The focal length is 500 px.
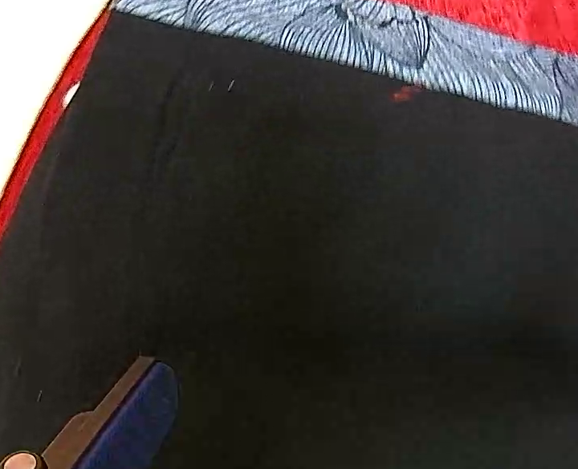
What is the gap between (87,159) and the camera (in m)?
0.176

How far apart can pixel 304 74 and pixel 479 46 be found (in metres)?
0.083

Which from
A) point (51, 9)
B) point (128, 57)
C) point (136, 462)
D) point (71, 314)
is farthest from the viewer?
point (51, 9)

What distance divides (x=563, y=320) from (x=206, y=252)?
0.395ft

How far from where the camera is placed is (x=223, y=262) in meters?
0.160

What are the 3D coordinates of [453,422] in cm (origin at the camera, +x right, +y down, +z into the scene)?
(4.7, 5.7, 13.4)

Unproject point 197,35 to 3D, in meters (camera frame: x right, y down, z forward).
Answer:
(-0.040, -0.080, 0.191)

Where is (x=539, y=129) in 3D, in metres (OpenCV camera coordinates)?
(0.101, -0.043, 0.181)

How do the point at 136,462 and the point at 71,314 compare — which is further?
the point at 71,314

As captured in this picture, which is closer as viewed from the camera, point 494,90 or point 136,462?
point 136,462

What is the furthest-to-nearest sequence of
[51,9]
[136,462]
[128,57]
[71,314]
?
[51,9] → [128,57] → [71,314] → [136,462]

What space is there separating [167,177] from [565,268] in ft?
0.471

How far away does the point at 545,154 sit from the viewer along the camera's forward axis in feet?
0.575

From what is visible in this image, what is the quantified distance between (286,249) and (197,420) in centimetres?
6.1

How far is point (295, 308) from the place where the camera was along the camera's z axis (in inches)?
6.06

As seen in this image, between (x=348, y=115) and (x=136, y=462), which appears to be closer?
(x=136, y=462)

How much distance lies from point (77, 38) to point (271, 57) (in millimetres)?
104

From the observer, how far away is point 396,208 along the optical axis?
0.545ft

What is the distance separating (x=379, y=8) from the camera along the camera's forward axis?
207 mm

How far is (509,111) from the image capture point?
184 mm

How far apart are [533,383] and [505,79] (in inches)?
4.99

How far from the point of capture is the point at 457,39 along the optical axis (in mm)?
202

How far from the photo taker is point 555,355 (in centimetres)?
14.0
